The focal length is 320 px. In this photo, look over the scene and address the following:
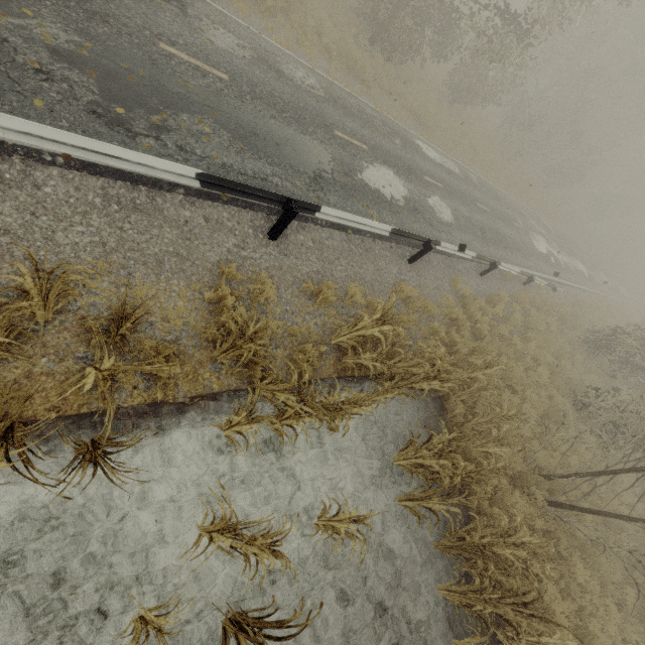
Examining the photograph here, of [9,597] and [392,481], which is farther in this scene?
[392,481]

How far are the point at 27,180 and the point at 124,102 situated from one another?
94.5 inches

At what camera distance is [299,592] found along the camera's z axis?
454cm

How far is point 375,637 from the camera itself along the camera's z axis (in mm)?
4852

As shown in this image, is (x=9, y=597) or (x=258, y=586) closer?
(x=9, y=597)

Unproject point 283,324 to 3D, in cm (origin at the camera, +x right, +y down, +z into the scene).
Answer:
(-72, 3, 599)

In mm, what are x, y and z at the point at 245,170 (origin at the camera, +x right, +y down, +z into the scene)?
(-1646, -3239, 6887)

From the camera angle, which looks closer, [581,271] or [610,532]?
[610,532]

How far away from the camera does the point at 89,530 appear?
3.61m

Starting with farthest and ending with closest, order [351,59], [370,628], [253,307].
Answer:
[351,59]
[370,628]
[253,307]

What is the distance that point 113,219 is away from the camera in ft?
16.0

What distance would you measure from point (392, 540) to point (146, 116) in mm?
8805

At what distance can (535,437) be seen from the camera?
388 inches

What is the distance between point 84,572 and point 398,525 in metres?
4.79

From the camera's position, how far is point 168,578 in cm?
381

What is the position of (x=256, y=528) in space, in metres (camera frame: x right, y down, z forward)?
(-0.94, 2.93, 4.58)

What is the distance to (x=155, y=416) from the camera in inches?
171

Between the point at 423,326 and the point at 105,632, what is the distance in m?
8.17

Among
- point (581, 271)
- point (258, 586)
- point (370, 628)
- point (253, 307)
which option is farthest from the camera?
point (581, 271)

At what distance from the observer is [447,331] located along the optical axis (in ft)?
30.4

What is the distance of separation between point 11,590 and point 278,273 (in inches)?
210

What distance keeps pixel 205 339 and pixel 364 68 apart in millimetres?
16768

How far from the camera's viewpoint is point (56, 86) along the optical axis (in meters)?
5.01
